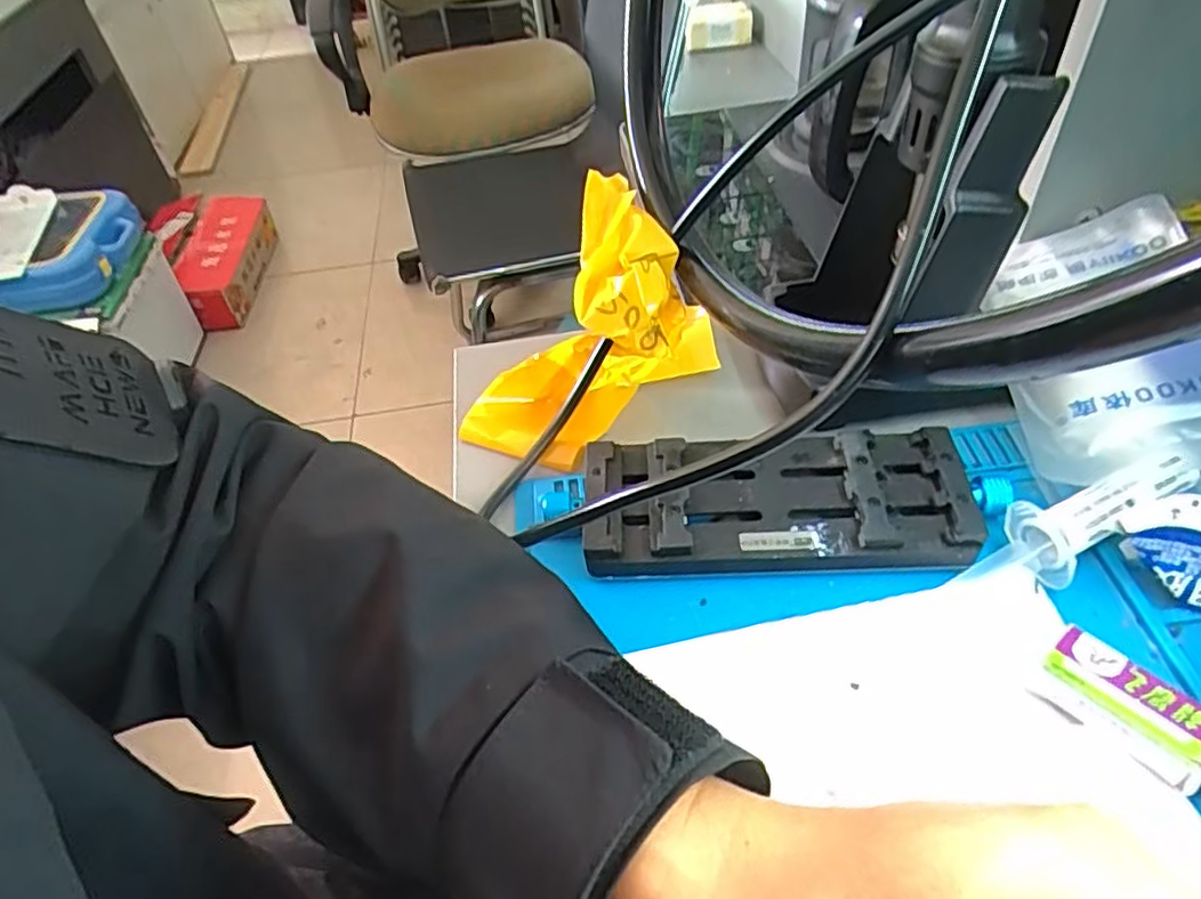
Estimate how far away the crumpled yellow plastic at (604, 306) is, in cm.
34.8
